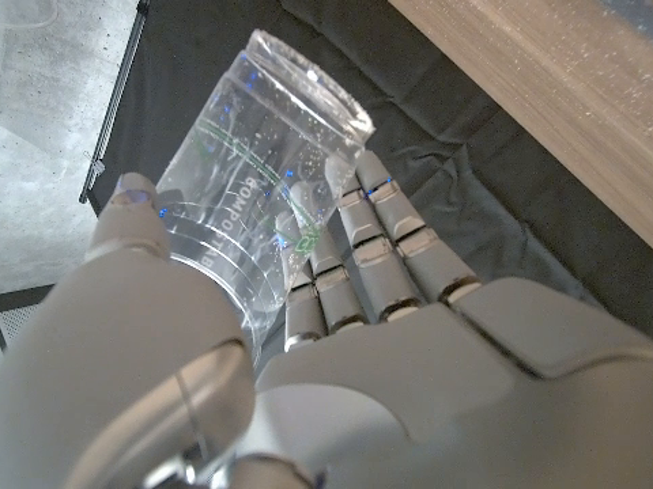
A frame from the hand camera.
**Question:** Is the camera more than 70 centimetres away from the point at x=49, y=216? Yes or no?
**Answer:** Yes.

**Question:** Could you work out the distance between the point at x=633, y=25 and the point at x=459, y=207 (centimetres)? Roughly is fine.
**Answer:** Best guess: 28 centimetres.

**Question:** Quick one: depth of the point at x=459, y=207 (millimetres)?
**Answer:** About 433 millimetres.

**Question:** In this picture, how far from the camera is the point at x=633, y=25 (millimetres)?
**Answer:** The point at x=633, y=25 sits about 160 millimetres away.

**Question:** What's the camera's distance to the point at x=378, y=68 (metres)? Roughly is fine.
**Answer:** Roughly 0.47 metres.

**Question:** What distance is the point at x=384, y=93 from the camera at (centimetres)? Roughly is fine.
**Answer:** 47 centimetres.

